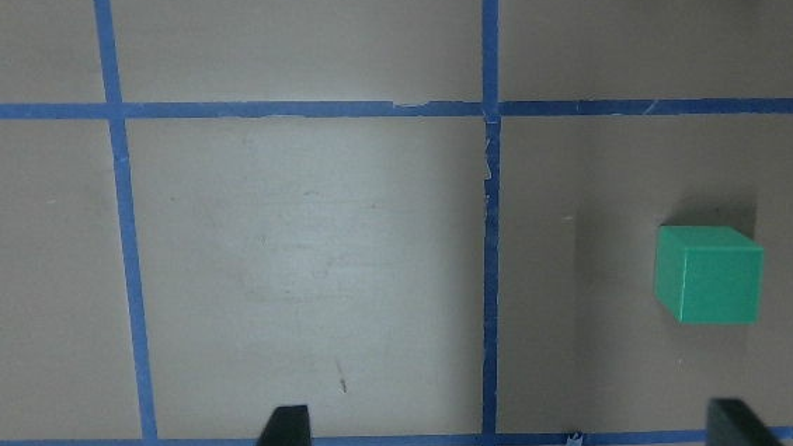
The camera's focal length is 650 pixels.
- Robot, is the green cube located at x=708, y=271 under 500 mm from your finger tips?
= yes
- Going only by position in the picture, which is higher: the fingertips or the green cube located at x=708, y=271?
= the green cube located at x=708, y=271
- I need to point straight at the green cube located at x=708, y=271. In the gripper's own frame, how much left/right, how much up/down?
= 140 mm right / 22 mm down
